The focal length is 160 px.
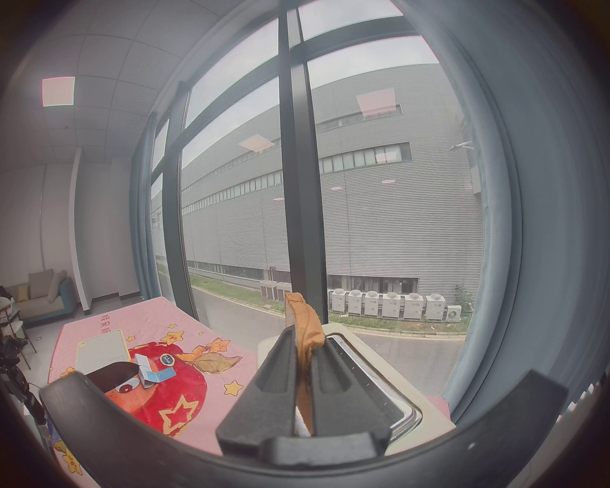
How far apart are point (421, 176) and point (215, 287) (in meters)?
1.373

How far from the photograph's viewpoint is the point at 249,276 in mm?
920

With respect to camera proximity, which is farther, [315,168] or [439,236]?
[315,168]

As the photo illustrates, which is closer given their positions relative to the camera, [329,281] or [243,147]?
[329,281]

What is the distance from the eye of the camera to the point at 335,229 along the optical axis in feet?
1.968

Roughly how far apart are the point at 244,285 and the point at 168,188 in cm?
124.3

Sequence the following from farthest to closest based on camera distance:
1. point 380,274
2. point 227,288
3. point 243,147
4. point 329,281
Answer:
point 227,288 > point 243,147 > point 329,281 > point 380,274

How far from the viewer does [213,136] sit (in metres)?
0.983

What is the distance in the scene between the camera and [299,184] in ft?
1.763

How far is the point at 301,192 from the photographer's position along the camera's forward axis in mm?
545

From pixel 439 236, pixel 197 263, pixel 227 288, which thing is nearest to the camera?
pixel 439 236

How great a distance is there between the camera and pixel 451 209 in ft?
1.293

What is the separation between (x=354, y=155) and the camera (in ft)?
1.738

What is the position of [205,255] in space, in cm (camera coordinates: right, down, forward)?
(-76.9, 9.5, 116.7)

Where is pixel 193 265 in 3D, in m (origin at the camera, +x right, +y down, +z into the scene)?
(-1.003, 0.203, 1.321)

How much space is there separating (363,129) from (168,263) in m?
1.785

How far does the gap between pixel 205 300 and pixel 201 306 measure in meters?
0.162

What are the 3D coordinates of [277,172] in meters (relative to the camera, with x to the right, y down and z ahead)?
(-0.127, -0.338, 0.742)

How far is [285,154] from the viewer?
54.8cm

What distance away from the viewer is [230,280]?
1.024 meters

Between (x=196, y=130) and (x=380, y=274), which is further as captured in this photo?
(x=196, y=130)

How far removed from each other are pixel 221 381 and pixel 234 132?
1.174 metres

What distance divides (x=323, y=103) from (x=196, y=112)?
1.400 meters
